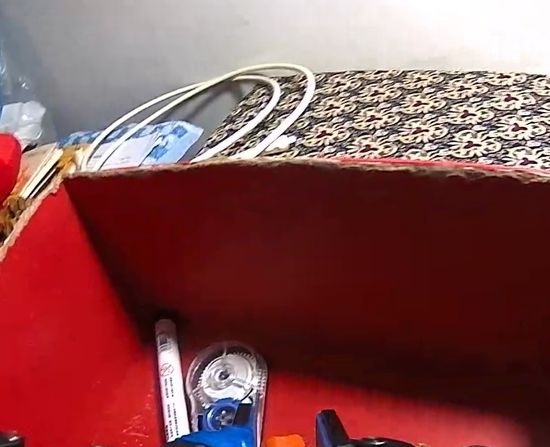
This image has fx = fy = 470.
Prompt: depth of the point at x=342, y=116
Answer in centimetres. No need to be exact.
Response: About 46 centimetres

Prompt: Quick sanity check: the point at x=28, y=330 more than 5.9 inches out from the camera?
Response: Yes

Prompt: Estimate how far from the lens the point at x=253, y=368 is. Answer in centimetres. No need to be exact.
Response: About 26 centimetres

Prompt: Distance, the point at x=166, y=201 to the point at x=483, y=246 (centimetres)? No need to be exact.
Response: About 14 centimetres

